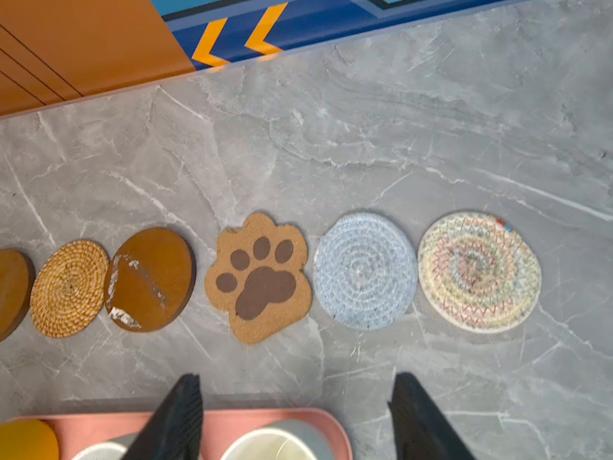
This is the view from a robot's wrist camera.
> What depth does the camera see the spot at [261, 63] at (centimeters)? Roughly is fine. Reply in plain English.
The spot at [261, 63] appears at a camera distance of 48 centimeters.
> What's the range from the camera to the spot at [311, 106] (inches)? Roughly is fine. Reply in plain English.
The range from the camera to the spot at [311, 106] is 18 inches.
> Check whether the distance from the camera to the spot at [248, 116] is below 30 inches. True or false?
True.
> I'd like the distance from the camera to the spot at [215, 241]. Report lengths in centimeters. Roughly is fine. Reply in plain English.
The spot at [215, 241] appears at a camera distance of 42 centimeters.
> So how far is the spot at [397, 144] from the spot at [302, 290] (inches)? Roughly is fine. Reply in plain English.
The 3D distance between the spot at [397, 144] and the spot at [302, 290] comes to 7 inches.
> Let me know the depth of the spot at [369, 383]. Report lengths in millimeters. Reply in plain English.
In this image, the depth of the spot at [369, 383] is roughly 350 millimeters.
